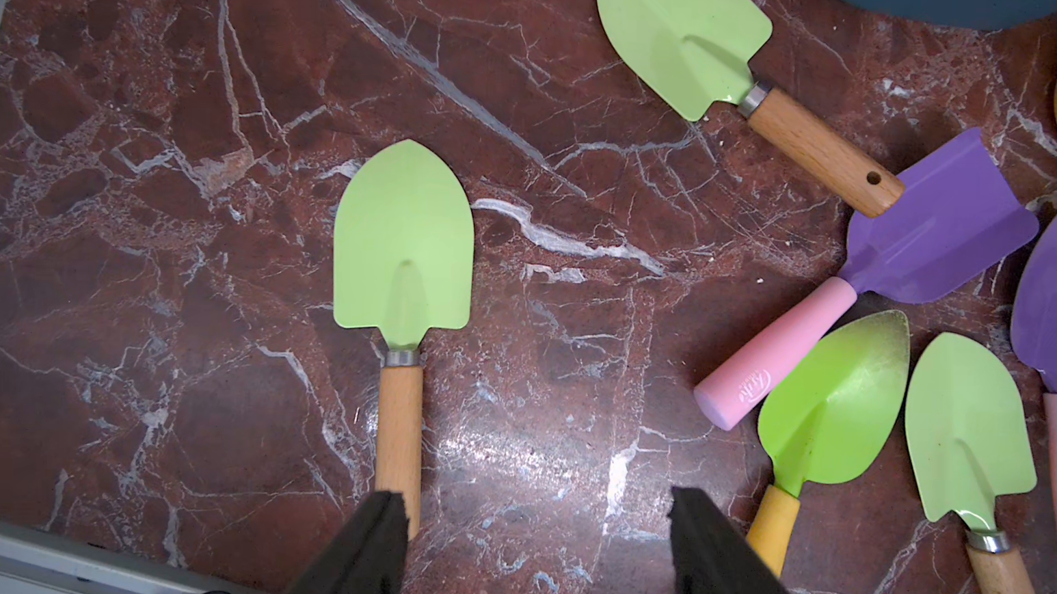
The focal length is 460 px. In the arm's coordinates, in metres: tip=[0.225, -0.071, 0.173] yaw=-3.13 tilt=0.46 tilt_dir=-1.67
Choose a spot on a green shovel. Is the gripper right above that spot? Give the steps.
Green shovel: pixel (404, 249)
Where the gripper would land: (519, 344)
Gap right in the picture: about -0.062 m
Gap up in the picture: about 0.051 m
Picture right, in the arm's axes = (cos(yaw), sin(yaw)) = (cos(-3.13), sin(-3.13)) = (-1.000, -0.012)
Picture up, in the arm's axes = (-sin(yaw), cos(yaw)) = (0.012, -1.000)
Move = gap right * picture right + gap up * picture up = -0.062 * (-1.000, -0.012) + 0.051 * (0.012, -1.000) = (0.063, -0.050) m
Goal = tip + move = (0.225, -0.071) + (0.063, -0.050) = (0.288, -0.121) m
Length of the move = sqrt(0.063^2 + (-0.050)^2) = 0.080 m
Lined up (within 0.02 m)? 0.080 >= 0.02, so no
